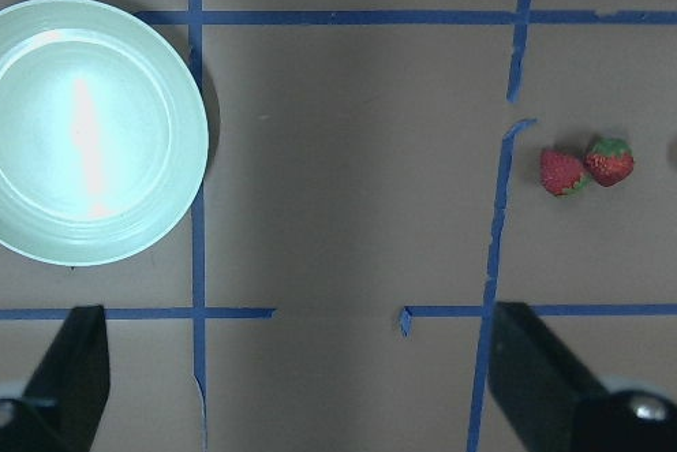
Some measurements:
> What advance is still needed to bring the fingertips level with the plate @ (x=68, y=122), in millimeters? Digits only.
321
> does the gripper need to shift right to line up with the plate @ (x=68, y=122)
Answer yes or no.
No.
